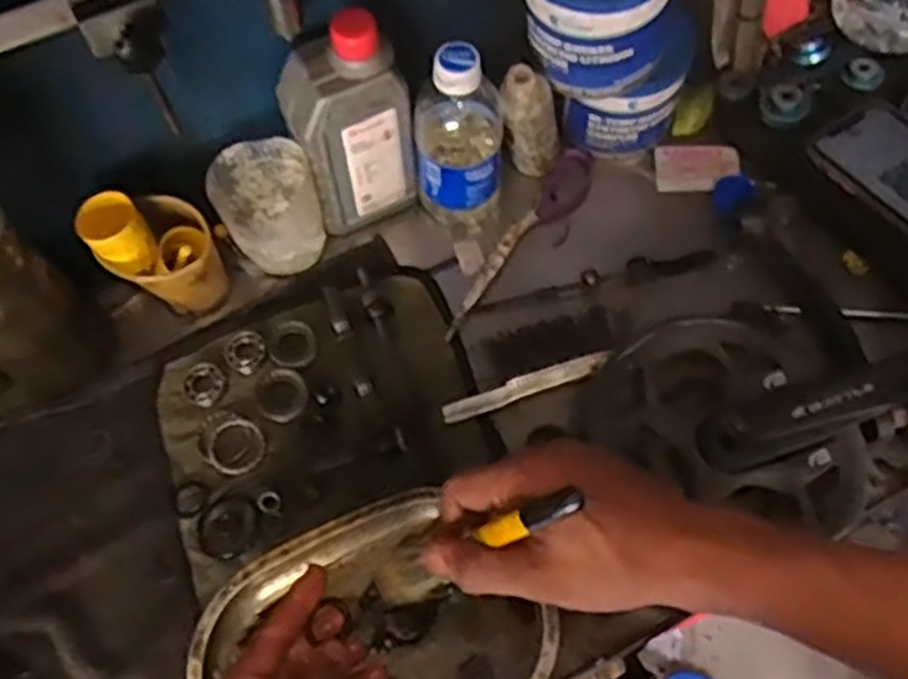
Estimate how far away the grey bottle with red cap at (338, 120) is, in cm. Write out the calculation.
Edges: (333, 15), (407, 207)
Physical span ≈ 14.6 cm
Apparent span = sqrt((407 - 333)^2 + (207 - 15)^2) = 206 px
Focal length ≈ 870 px
Distance from the camera = focal length * physical span / apparent span = 870 * 14.6 / 206 = 61.7 cm
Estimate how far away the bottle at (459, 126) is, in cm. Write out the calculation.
Edges: (466, 41), (466, 234)
Physical span ≈ 14.0 cm
Apparent span = 234 - 41 = 193 px
Distance from the camera = focal length * physical span / apparent span = 870 * 14.0 / 193 = 63.1 cm
